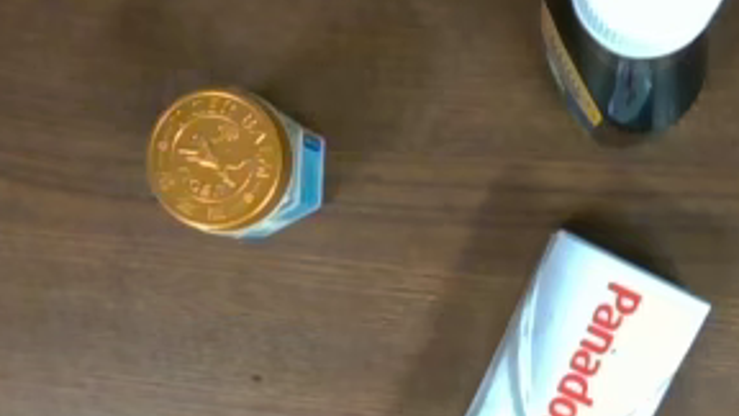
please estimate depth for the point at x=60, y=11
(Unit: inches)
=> The depth is 12.0 in.
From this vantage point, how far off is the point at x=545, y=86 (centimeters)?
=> Around 27.1 cm.
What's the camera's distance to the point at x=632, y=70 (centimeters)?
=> 18.7 cm, roughly.
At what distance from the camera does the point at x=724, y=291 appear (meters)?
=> Roughly 0.257 m from the viewpoint.
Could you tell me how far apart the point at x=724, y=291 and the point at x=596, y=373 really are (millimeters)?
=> I get 58 mm.
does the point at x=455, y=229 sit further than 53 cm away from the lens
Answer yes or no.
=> No
